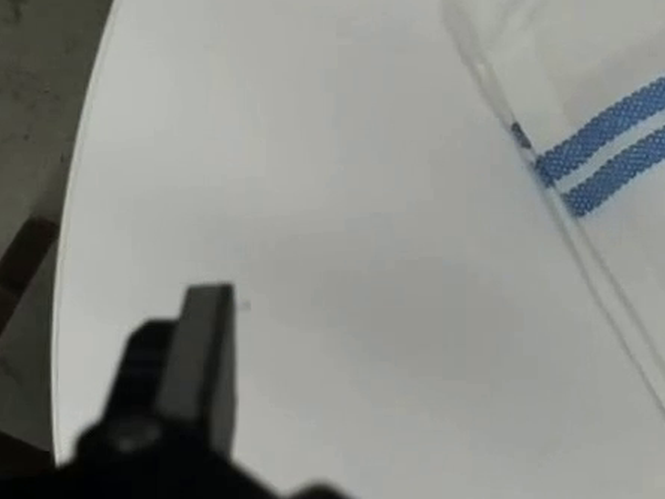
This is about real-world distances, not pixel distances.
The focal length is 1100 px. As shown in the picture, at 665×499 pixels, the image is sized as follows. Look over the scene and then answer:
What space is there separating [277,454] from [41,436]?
0.969 m

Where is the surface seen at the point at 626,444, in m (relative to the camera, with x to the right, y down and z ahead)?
(0.102, 0.067, 0.383)

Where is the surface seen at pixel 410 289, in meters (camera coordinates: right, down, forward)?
(0.026, 0.013, 0.362)

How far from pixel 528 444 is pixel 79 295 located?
0.162 metres

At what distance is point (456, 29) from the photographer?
32.6 centimetres

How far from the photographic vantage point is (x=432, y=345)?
37.0cm

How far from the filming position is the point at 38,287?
1.213 metres

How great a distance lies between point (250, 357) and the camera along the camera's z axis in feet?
1.234

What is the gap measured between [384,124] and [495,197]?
0.043m

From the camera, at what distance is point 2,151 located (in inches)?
45.52

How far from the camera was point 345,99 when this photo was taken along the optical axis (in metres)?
0.337

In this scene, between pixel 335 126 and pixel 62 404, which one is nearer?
pixel 335 126

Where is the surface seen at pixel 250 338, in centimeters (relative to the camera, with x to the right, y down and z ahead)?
(-2.8, 3.0, 37.3)

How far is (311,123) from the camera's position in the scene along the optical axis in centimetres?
34.0

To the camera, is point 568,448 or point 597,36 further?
point 568,448

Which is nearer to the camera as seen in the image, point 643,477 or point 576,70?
point 576,70

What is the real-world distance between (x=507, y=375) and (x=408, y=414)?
37mm

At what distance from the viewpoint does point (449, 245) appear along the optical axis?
1.164 ft

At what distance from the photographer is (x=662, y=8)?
12.63 inches

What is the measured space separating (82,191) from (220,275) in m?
0.052

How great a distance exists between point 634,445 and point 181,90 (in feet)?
0.645
